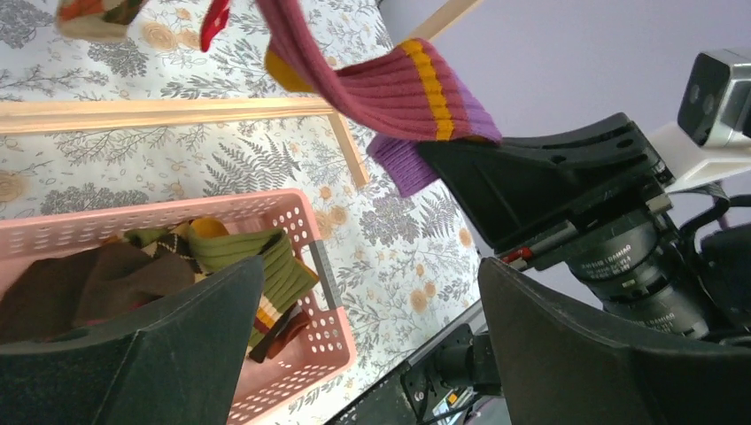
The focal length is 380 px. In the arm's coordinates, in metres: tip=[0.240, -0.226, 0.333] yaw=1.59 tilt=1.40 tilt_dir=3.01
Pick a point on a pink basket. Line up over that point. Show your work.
Pink basket: at (48, 236)
Where the gripper would land: (153, 347)
Error right in the picture ≈ -0.107 m
Error up in the picture ≈ 0.068 m
Picture right, in the arm's axes = (cos(yaw), sin(yaw)) = (cos(1.59), sin(1.59)) = (-0.019, 1.000)
Picture up, in the arm's axes = (-sin(yaw), cos(yaw)) = (-1.000, -0.019)
Move = error right × picture right + error up × picture up = -0.107 × (-0.019, 1.000) + 0.068 × (-1.000, -0.019) = (-0.066, -0.108) m
Goal = tip + move = (0.240, -0.226) + (-0.066, -0.108) = (0.174, -0.334) m
Length of the move = √((-0.066)² + (-0.108)²) = 0.127 m
Lined up before moving (within 0.02 m)? 0.127 ≥ 0.02, so no
